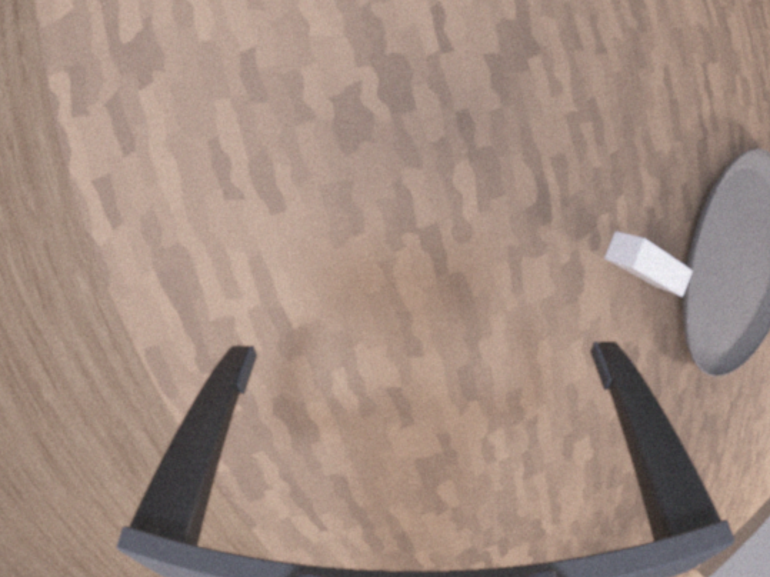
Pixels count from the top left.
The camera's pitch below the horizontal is 69 degrees.
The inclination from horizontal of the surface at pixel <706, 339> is 0 degrees.
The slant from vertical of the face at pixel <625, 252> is 0 degrees.
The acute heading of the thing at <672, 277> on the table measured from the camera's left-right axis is 23 degrees.
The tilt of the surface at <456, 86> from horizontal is 0 degrees.
